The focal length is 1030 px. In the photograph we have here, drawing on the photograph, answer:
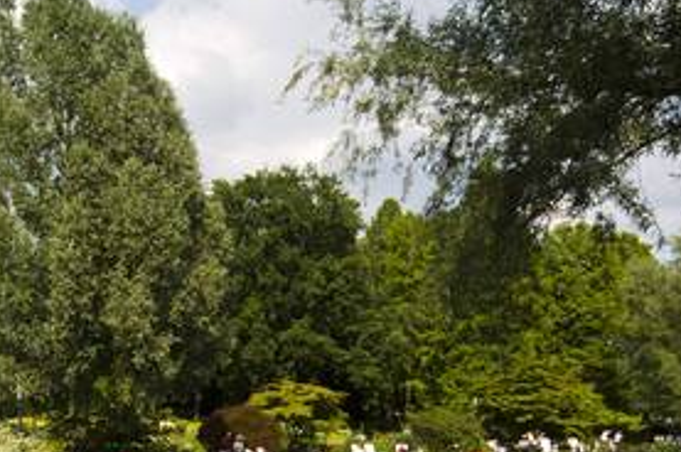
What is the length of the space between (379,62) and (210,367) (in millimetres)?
18125

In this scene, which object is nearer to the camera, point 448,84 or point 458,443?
point 448,84

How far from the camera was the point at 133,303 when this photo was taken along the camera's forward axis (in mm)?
24259

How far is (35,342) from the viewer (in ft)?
80.6

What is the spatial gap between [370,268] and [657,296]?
1210cm

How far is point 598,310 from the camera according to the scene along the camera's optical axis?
47815 mm

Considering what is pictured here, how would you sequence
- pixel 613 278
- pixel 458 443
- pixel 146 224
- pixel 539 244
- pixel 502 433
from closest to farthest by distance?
1. pixel 539 244
2. pixel 146 224
3. pixel 458 443
4. pixel 502 433
5. pixel 613 278

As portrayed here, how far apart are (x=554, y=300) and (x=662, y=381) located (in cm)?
559

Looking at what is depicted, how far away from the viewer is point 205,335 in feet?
86.0

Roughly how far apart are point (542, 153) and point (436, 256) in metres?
2.45

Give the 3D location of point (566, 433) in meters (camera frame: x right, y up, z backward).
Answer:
(8.41, -7.84, -40.92)

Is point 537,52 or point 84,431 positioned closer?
point 537,52

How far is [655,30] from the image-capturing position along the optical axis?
8.22 m

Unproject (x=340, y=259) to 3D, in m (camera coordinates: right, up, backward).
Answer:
(-0.07, -1.45, -45.86)

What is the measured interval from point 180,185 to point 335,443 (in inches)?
596

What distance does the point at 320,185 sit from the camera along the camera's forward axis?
155 feet

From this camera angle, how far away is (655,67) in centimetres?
822

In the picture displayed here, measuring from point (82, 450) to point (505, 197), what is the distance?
64.2ft

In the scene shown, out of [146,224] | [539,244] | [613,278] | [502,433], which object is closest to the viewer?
[539,244]

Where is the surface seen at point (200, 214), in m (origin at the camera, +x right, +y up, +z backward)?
(-3.67, 0.29, -26.81)

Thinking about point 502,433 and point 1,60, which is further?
point 502,433

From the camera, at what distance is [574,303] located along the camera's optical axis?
47558mm

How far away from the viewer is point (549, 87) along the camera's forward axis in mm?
8642
